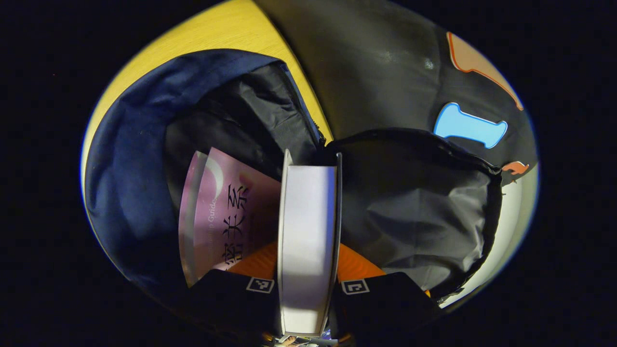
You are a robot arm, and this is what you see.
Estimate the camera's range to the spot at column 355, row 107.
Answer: It's roughly 348 mm from the lens.
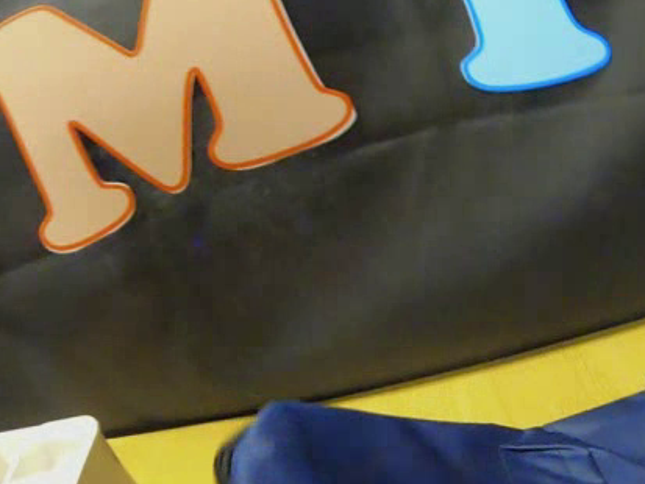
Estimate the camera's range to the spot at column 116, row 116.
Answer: It's roughly 456 mm from the lens.
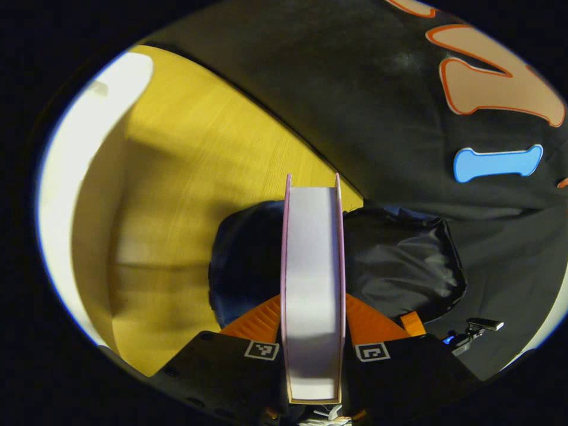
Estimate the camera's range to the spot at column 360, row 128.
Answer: It's roughly 317 mm from the lens.
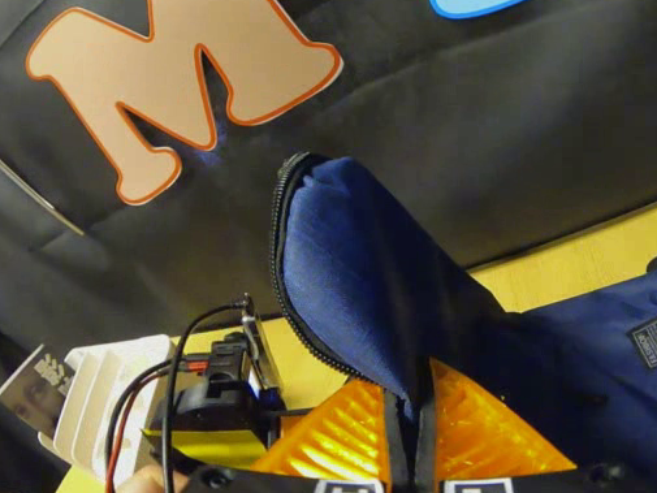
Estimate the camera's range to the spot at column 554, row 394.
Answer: It's roughly 243 mm from the lens.
